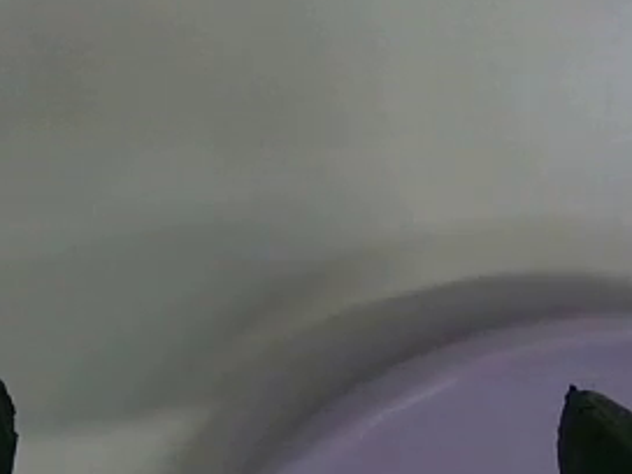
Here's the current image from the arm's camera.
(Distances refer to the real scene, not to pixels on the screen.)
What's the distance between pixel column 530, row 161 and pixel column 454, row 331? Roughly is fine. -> approximately 5cm
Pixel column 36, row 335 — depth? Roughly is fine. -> approximately 21cm
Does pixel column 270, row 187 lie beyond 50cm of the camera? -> no
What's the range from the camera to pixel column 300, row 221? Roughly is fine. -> approximately 20cm
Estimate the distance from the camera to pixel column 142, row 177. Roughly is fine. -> approximately 19cm
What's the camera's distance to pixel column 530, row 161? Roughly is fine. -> approximately 19cm
